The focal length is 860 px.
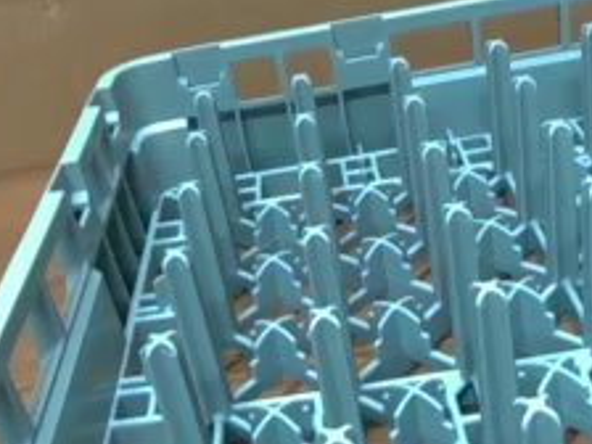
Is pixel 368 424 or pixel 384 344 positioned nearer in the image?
pixel 368 424

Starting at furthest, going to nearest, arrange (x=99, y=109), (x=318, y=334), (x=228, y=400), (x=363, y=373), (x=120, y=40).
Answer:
(x=120, y=40) → (x=99, y=109) → (x=363, y=373) → (x=228, y=400) → (x=318, y=334)

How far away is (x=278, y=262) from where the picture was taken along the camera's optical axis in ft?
1.439

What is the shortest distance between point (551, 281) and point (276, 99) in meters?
0.198

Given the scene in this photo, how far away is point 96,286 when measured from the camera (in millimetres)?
389

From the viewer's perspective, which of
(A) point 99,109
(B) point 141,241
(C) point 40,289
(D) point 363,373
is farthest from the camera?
(B) point 141,241

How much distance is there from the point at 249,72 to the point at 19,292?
25.0 cm

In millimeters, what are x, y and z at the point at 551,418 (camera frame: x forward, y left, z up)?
(223, -65, -50)

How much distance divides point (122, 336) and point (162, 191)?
0.120m

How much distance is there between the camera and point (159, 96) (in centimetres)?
50.3

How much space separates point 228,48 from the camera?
496mm

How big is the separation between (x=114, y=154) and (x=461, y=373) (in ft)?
0.729

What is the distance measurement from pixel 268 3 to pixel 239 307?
9.16 inches

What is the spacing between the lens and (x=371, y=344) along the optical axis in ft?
1.327

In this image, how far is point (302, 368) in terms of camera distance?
0.369m

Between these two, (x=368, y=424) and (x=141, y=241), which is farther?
(x=141, y=241)

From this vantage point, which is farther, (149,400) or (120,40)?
(120,40)

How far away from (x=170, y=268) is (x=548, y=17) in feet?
1.016

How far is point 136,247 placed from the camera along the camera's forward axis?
0.476 metres

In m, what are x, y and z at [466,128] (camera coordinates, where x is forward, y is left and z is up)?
(0.508, -0.101, 0.056)

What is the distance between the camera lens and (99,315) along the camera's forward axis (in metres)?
0.385

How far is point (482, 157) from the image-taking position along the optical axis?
50.0 centimetres

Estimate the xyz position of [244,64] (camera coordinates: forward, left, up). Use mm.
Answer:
(511, 31, 95)
